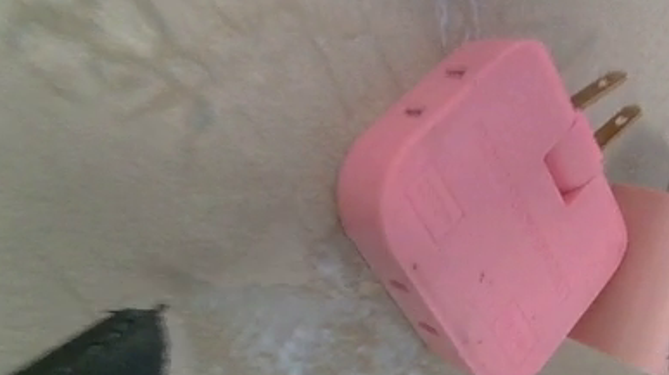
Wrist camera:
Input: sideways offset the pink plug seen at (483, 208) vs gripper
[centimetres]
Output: right 1.3 cm
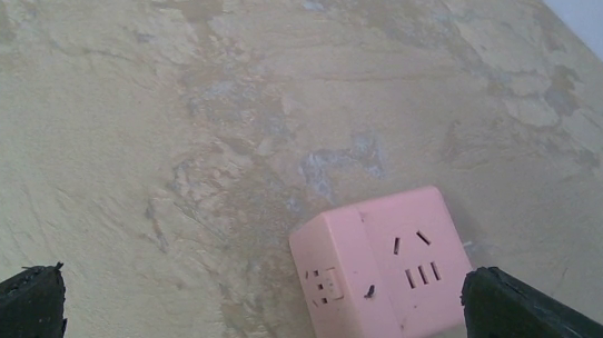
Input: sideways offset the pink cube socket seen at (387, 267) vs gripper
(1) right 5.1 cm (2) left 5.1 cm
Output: 1
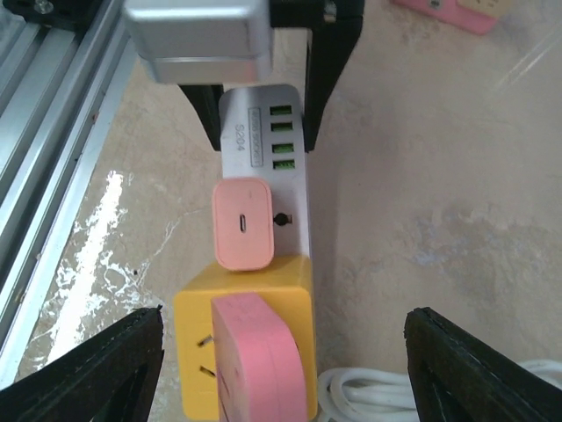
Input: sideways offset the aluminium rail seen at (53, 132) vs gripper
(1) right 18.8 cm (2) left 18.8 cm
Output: 2
